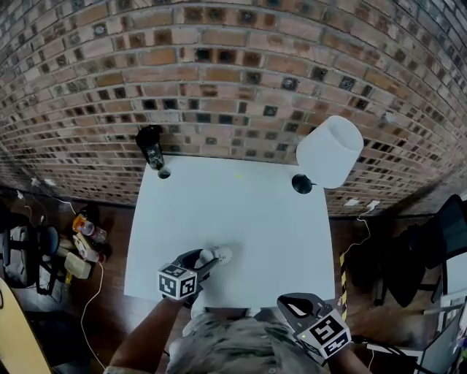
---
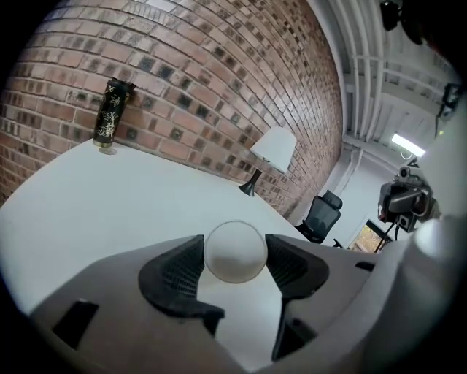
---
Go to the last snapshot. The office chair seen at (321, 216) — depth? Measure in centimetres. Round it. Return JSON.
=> {"answer_cm": 135}
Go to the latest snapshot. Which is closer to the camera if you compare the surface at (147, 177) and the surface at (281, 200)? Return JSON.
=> {"answer": "surface at (147, 177)"}
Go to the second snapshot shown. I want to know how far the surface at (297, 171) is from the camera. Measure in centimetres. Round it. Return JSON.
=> {"answer_cm": 112}
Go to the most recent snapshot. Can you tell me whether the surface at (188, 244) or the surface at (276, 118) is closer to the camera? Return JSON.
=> {"answer": "surface at (188, 244)"}
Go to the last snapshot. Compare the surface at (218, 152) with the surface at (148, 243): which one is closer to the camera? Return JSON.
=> {"answer": "surface at (148, 243)"}
